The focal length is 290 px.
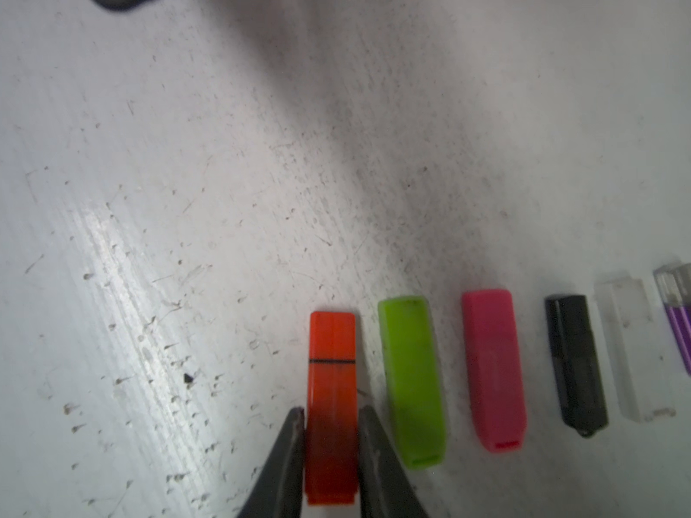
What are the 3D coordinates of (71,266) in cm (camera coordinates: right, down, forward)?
(-9.9, 0.3, 10.0)

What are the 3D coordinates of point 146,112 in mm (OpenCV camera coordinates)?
(-79, -54, 110)

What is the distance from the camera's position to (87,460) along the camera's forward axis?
3.74 inches

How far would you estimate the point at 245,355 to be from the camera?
0.108 m

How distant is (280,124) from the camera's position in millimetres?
120

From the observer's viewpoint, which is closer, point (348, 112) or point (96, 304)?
point (96, 304)

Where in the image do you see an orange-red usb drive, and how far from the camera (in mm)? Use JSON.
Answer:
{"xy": [332, 341], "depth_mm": 104}

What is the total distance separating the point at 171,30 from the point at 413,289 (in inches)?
5.57

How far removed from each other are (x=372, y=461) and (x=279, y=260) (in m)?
0.070

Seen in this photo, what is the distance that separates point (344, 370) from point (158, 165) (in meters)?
0.101

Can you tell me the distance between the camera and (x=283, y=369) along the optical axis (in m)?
0.110

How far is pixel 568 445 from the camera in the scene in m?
0.130

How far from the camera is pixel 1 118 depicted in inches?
3.95

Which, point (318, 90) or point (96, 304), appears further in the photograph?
point (318, 90)

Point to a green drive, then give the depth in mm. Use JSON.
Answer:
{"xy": [412, 380], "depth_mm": 111}

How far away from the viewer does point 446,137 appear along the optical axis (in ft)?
0.441

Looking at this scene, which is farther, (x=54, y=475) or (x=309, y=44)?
(x=309, y=44)

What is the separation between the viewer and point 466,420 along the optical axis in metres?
0.122

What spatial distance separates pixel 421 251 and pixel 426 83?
7.3 cm
